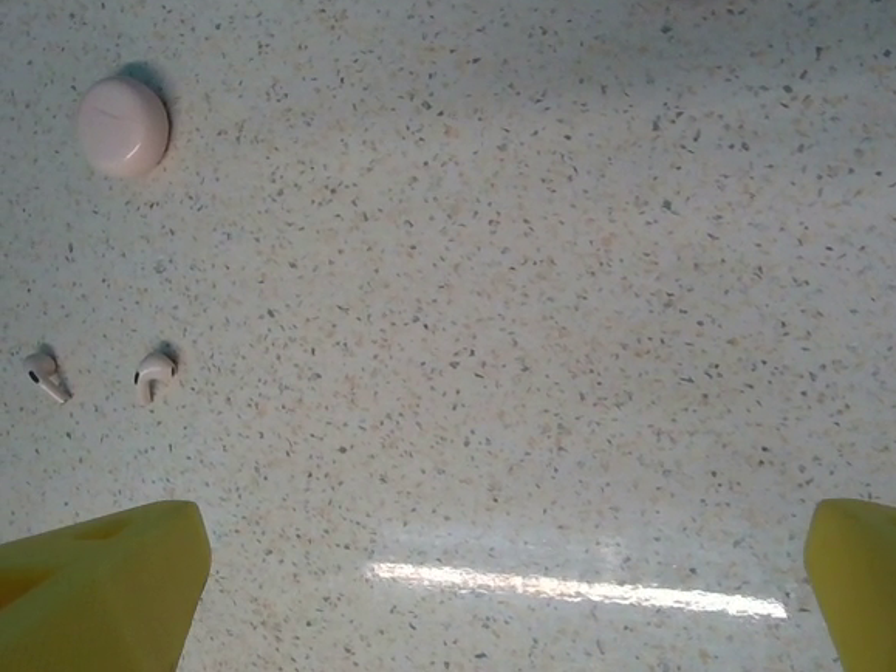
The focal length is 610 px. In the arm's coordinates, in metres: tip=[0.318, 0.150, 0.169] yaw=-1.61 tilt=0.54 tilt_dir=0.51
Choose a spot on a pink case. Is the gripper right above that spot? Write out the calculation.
Pink case: at (121, 126)
Going straight down, the gripper lands at: (620, 389)
Error right in the picture ~ -0.235 m
Error up in the picture ~ 0.123 m
Picture right, in the arm's axes = (cos(yaw), sin(yaw)) = (cos(-1.61), sin(-1.61)) = (-0.039, -0.999)
Picture up, in the arm's axes = (-sin(yaw), cos(yaw)) = (0.999, -0.039)
Move = error right * picture right + error up * picture up = -0.235 * (-0.039, -0.999) + 0.123 * (0.999, -0.039) = (0.132, 0.230) m
Goal = tip + move = (0.318, 0.150) + (0.132, 0.230) = (0.450, 0.380) m
Distance to move = sqrt(0.132**2 + 0.230**2) = 0.265 m
Lined up (within 0.02 m)? 0.265 >= 0.02, so no
